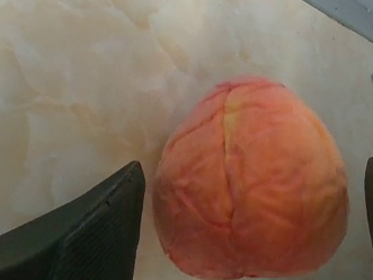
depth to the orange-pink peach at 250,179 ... 4.9 in
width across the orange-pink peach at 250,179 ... 2.2 in
